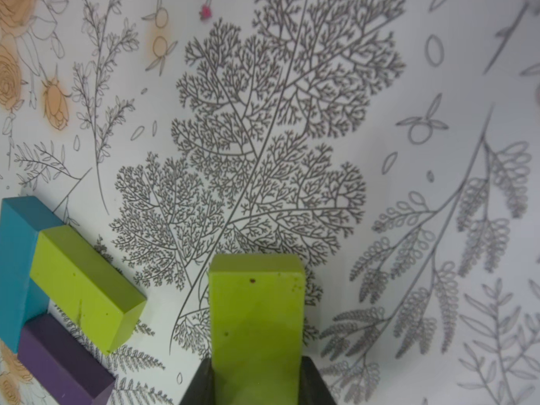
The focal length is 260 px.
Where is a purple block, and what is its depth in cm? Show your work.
Location: (57, 359)
Opposite edges: (43, 387), (83, 347)
Size in the image = √((83 - 43)² + (387 - 347)²) = 57 px
Real size ≈ 3.2 cm
Distance = focal length × real size / size in the image = 260 × 3.2 / 57 = 14.6 cm
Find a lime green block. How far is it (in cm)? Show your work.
Location: (258, 283)
Opposite edges: (212, 346), (301, 346)
Size in the image = 301 - 212 = 89 px
Real size ≈ 2.9 cm
Distance = focal length × real size / size in the image = 260 × 2.9 / 89 = 8.5 cm
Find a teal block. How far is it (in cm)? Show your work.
Location: (18, 296)
Opposite edges: (15, 353), (34, 196)
Size in the image = √((34 - 15)² + (353 - 196)²) = 158 px
Real size ≈ 9.4 cm
Distance = focal length × real size / size in the image = 260 × 9.4 / 158 = 15.5 cm
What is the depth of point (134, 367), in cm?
14.5
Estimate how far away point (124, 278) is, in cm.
13.1
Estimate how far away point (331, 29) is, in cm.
8.0
